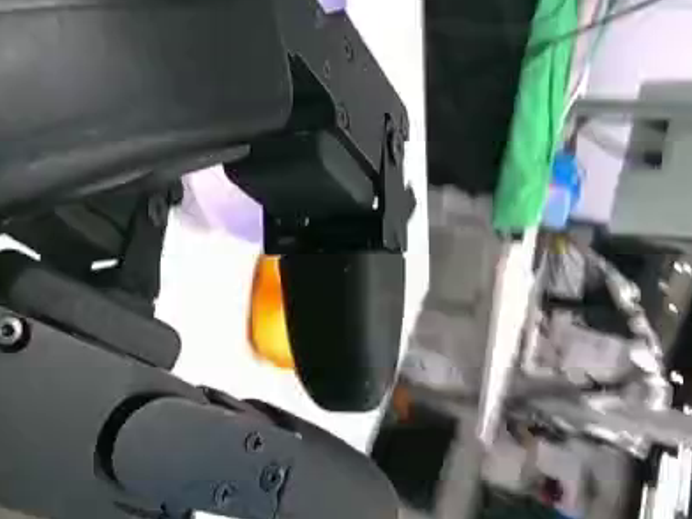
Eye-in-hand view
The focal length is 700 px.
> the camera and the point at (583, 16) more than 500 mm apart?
Yes.
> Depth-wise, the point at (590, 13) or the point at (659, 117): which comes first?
point at (590, 13)
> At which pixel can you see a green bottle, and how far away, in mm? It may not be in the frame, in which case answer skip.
skip
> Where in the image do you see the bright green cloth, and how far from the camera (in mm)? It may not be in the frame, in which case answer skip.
(558, 48), 809 mm
